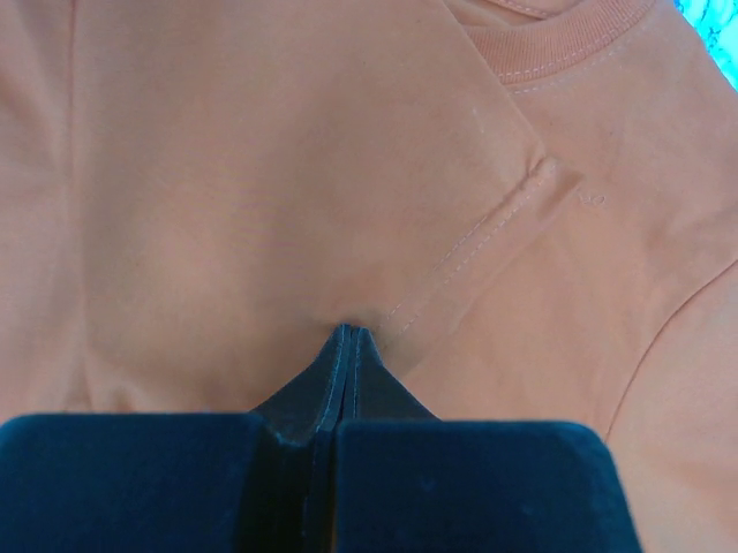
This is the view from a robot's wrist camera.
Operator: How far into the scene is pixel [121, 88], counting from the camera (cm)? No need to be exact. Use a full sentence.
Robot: Measured from the camera, pixel [121, 88] is 14cm away.
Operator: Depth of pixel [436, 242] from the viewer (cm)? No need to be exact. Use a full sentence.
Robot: The distance from the camera to pixel [436, 242] is 17cm.
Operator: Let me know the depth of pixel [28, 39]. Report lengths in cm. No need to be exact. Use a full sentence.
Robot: Looking through the camera, pixel [28, 39] is about 13cm away.
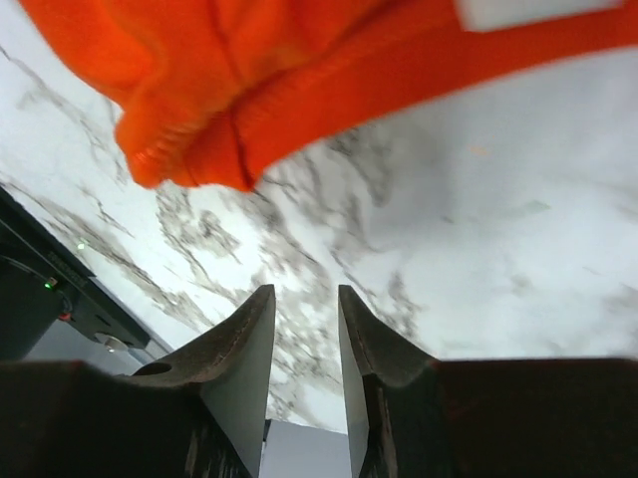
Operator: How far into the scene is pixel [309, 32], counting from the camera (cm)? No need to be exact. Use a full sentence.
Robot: Measured from the camera, pixel [309, 32] is 9cm away.
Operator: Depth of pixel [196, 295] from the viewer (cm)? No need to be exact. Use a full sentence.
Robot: The distance from the camera to pixel [196, 295] is 24cm.
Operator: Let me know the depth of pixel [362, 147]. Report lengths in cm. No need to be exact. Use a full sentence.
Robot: Looking through the camera, pixel [362, 147] is about 13cm away.
